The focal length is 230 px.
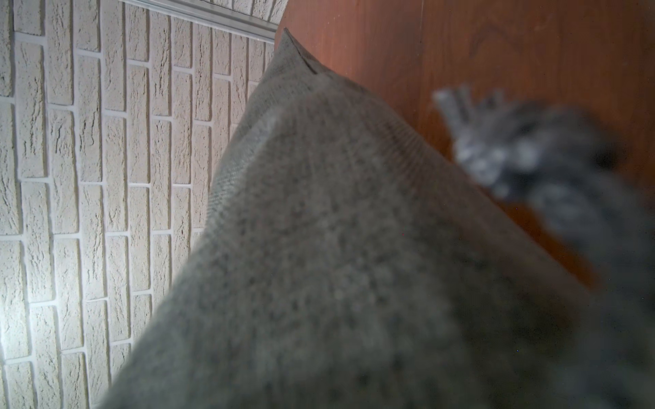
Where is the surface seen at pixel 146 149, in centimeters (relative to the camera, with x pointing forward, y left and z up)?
(56.5, 41.8, 11.6)

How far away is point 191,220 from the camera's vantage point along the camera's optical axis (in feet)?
2.023

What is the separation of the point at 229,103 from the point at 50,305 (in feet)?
1.987

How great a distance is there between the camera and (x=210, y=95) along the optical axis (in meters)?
0.611

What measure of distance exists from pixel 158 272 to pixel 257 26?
662mm

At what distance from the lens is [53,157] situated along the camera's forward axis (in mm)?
501

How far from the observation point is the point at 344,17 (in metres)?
0.233

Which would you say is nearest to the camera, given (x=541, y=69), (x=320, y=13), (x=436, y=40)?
(x=541, y=69)

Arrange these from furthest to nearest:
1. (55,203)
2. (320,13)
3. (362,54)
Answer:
(55,203) → (320,13) → (362,54)

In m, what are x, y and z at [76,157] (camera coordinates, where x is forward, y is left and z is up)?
(0.517, 0.542, 0.089)

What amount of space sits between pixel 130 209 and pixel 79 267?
0.160 metres

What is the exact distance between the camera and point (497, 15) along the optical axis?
0.104 metres

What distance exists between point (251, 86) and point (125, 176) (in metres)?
0.381

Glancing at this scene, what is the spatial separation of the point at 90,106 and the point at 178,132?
0.177 m

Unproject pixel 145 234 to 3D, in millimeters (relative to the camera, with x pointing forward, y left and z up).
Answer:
(579, 430, -81)

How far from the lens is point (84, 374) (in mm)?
553

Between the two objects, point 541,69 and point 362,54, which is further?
point 362,54

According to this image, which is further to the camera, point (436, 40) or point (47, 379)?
point (47, 379)

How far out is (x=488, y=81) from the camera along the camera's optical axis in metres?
0.107

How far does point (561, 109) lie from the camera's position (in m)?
0.083

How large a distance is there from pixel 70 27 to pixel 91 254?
470 mm

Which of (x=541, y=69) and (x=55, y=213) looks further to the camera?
(x=55, y=213)

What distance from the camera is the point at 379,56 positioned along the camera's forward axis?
7.15 inches
